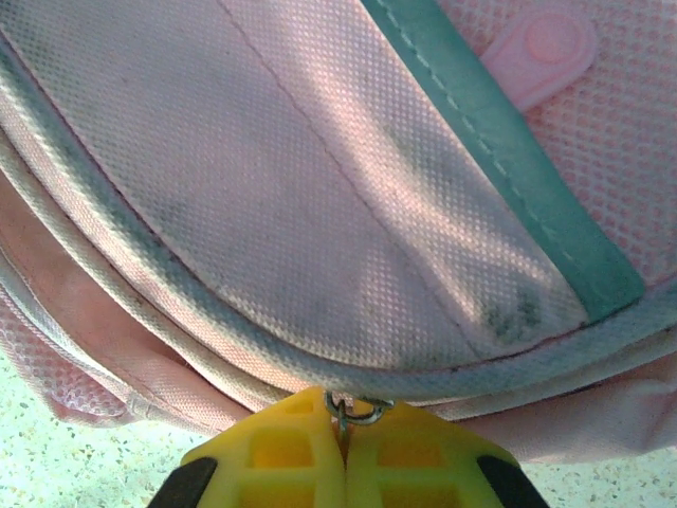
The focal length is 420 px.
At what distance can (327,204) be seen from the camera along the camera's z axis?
7.8 cm

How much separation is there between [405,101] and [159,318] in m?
0.07

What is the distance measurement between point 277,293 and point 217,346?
0.076 feet

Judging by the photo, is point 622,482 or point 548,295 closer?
point 548,295

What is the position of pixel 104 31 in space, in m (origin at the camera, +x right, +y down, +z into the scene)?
(-0.047, -0.045, 0.081)

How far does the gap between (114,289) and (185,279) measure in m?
0.03

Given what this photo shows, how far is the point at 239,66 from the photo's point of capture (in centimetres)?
8.0

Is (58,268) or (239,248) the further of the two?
(58,268)

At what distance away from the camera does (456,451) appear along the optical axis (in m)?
0.06

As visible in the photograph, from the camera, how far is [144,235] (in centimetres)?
7.9

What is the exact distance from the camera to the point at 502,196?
0.229 ft

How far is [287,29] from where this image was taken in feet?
0.25

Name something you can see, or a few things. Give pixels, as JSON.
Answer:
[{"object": "small metal zip ring", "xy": [354, 407]}]

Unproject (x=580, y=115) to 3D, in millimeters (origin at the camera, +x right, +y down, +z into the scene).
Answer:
(41, -25, 71)

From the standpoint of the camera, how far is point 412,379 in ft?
0.25

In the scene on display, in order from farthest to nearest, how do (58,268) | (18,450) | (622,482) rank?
(18,450) > (622,482) > (58,268)

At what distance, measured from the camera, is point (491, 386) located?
73 mm

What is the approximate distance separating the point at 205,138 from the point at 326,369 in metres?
0.05
